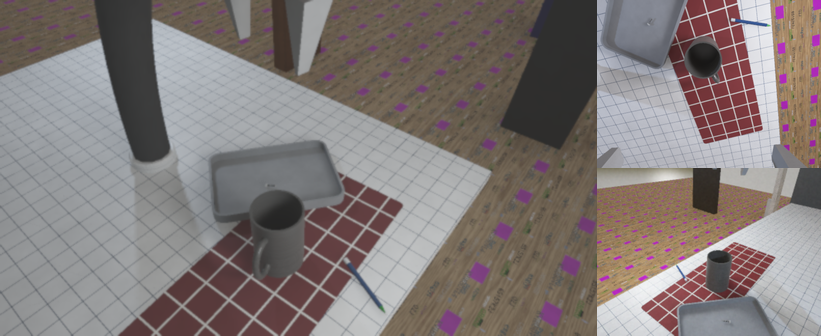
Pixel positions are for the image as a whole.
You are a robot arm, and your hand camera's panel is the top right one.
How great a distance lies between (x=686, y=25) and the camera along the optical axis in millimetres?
399

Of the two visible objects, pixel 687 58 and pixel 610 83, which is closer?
pixel 687 58

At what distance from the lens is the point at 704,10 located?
0.386 meters

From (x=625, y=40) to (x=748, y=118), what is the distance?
431mm

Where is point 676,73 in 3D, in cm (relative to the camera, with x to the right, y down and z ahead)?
(-9.3, -3.0, 44.9)

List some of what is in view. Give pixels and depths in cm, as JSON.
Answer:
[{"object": "pen", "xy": [749, 22], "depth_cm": 39.0}, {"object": "bolt", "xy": [650, 22], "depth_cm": 38.8}, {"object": "tray", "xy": [635, 30], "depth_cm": 40.0}, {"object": "mug", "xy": [703, 58], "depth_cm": 42.9}]

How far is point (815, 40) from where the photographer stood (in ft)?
3.435

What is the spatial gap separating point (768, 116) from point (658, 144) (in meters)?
0.397

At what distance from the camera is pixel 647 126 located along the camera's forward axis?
0.520m

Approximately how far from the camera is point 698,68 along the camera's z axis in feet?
1.256

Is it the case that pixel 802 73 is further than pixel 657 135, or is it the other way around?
pixel 802 73

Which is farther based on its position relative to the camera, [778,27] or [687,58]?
[778,27]

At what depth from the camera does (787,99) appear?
48.10 inches

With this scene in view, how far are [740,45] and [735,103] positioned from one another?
0.179 metres

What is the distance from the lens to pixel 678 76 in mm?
453

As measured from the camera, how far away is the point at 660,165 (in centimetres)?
59.1

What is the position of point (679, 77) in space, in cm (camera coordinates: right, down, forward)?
(-8.7, -2.0, 45.3)

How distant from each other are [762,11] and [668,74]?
0.301 meters
